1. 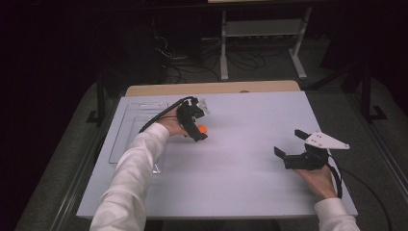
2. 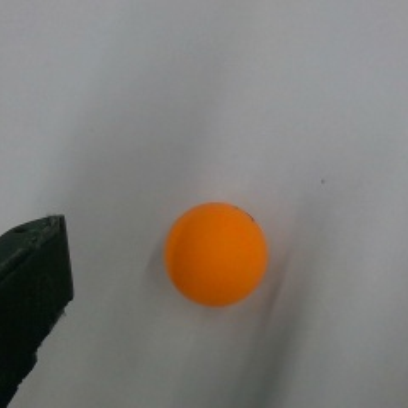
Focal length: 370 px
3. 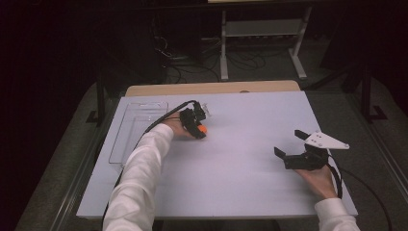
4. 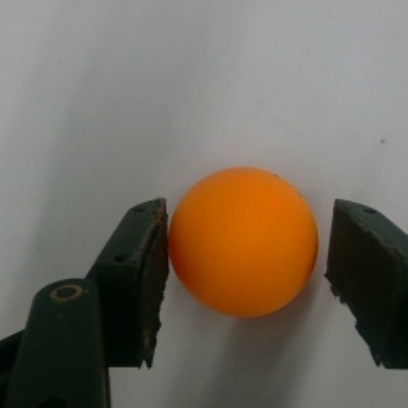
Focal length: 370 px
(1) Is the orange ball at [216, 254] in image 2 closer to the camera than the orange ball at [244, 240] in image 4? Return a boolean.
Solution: false
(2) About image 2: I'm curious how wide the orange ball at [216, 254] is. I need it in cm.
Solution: around 4.0 centimeters
